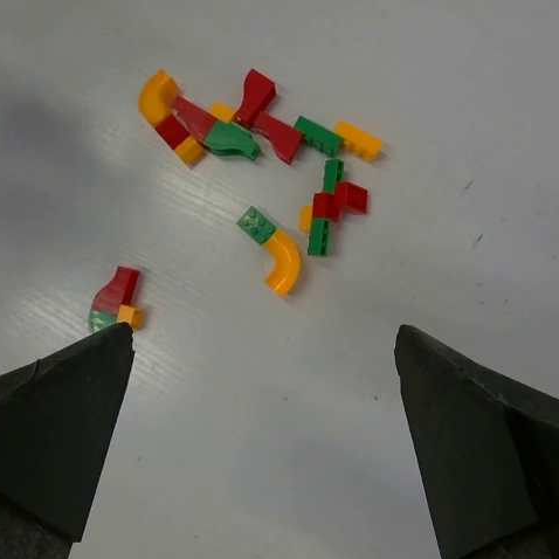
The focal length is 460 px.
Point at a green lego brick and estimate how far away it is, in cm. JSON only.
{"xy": [252, 222], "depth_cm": 30.0}
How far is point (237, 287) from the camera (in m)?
0.307
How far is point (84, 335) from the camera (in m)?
0.312
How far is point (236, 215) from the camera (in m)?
0.310
